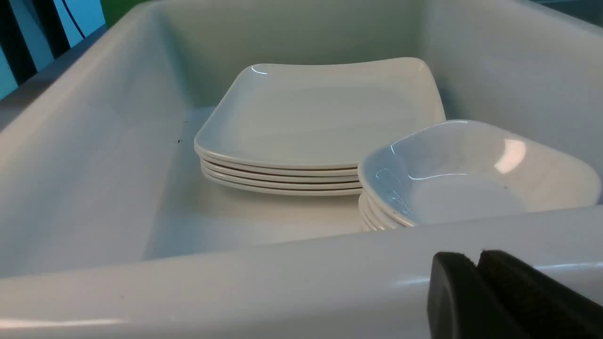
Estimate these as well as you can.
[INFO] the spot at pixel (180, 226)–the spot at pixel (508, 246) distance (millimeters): 287
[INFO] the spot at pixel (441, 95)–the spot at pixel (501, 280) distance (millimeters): 462
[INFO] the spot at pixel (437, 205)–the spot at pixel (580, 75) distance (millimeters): 150
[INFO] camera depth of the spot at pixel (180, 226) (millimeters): 368
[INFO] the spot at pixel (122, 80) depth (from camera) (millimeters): 395
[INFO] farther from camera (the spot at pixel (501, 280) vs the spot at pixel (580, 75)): spot at pixel (580, 75)
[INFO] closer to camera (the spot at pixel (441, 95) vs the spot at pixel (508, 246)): spot at pixel (508, 246)
